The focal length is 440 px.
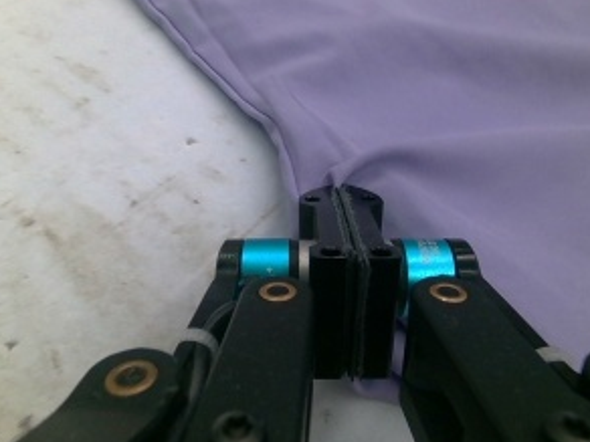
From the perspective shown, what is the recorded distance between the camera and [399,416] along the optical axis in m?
0.09

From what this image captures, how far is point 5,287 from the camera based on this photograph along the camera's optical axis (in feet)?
0.34

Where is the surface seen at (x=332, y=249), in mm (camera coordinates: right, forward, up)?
(7, 81, -5)

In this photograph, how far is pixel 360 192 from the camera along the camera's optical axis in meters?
0.10

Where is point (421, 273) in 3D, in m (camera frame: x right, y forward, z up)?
(0.024, 0.082, -0.010)

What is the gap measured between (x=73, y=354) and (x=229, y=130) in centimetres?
7.5

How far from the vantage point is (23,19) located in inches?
5.81

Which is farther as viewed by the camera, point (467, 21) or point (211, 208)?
point (467, 21)

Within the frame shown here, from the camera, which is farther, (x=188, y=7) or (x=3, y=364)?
(x=188, y=7)

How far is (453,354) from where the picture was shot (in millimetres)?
60

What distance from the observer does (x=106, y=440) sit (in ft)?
0.16

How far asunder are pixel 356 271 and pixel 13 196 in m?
0.09

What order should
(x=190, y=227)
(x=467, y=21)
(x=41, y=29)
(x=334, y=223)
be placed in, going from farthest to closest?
(x=467, y=21)
(x=41, y=29)
(x=190, y=227)
(x=334, y=223)

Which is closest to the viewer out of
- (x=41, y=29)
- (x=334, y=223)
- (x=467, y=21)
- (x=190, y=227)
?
(x=334, y=223)

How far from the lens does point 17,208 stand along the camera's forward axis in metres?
0.11

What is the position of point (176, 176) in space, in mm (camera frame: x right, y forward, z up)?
(-33, 124, 13)

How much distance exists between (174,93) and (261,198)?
1.89 inches

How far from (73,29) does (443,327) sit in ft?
0.50

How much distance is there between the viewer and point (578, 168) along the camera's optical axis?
13.3 centimetres

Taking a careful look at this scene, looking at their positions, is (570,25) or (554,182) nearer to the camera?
(554,182)

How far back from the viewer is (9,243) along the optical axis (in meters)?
0.11

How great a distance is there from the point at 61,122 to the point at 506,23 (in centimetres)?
17.4

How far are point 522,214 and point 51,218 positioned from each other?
125mm
